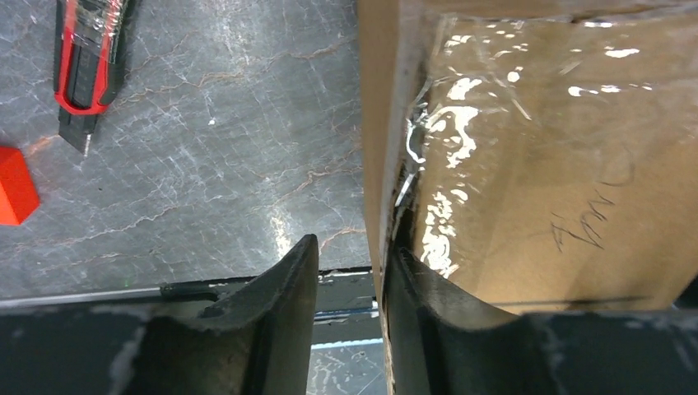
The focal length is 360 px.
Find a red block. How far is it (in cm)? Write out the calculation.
Location: (15, 185)
Edge pixels: (20, 150), (20, 225)
Size in pixels = 225 - 150 = 75 px
Physical size: about 5.4 cm
Distance from the camera = focal length * physical size / size in pixels = 360 * 5.4 / 75 = 25.9 cm
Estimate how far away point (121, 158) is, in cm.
25.8
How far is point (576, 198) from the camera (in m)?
0.11
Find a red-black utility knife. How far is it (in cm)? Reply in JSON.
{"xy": [86, 62], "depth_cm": 20.4}
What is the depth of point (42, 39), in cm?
20.8
